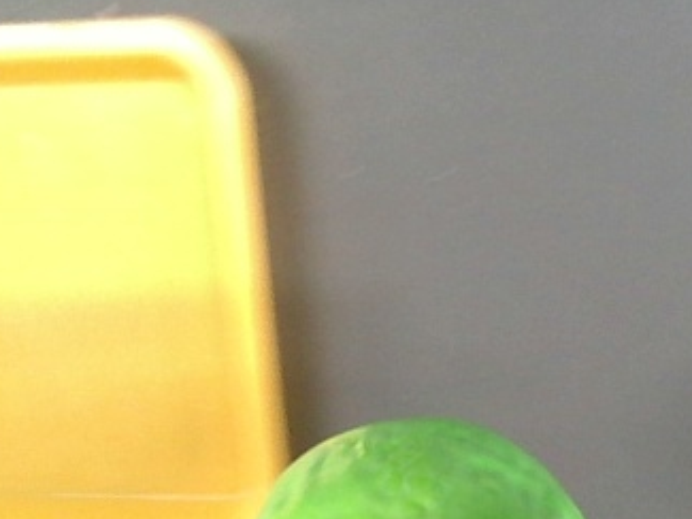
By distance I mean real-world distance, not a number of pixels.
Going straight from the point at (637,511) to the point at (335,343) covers 17.7 cm.
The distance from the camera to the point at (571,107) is 37.2 cm.
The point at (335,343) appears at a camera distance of 41.3 cm.
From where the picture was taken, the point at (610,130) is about 37.0 cm away.
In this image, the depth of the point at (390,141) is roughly 39.1 cm.
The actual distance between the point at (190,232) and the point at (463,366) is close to 14.8 cm.
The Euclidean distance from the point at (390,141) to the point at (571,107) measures 8.4 cm.
